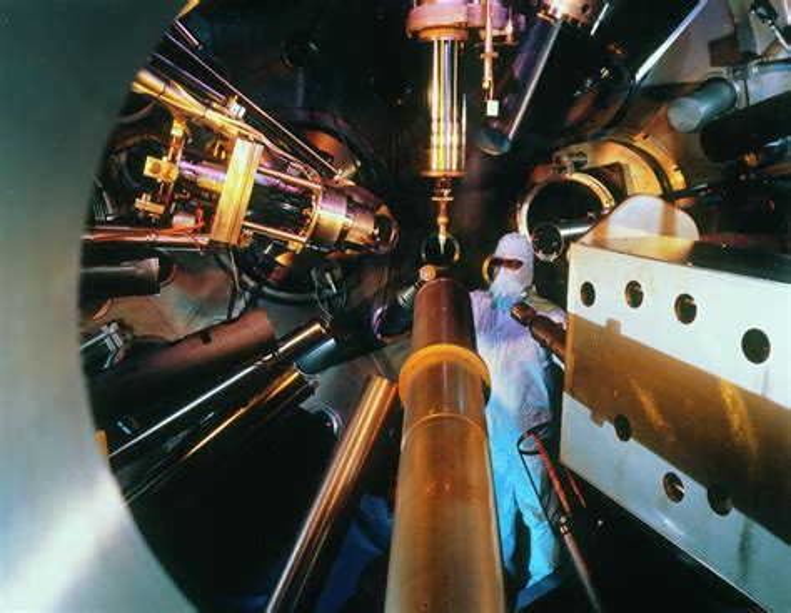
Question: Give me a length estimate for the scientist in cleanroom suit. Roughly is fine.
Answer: 169 centimetres

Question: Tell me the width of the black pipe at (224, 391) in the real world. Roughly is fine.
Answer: 8 centimetres

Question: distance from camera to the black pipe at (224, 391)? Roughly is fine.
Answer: 230 centimetres

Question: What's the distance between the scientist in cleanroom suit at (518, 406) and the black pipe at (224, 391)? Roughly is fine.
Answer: 134 centimetres

